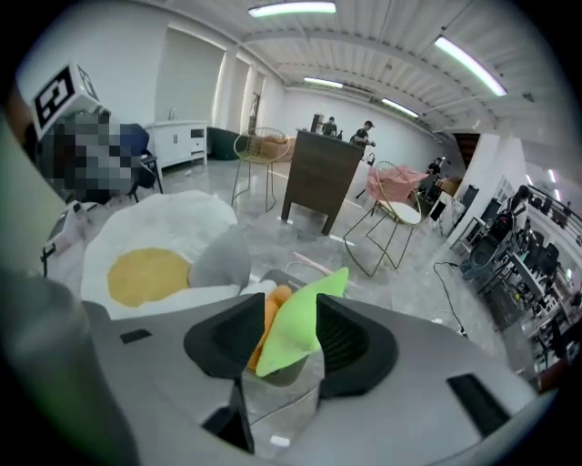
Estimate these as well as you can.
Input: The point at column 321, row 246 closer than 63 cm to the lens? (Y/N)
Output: N
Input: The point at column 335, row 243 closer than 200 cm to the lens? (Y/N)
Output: Y
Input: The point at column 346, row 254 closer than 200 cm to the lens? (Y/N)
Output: Y
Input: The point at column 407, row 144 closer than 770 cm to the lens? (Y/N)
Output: Y
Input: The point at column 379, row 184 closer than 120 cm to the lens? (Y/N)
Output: Y
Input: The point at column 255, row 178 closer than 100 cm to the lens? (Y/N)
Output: N
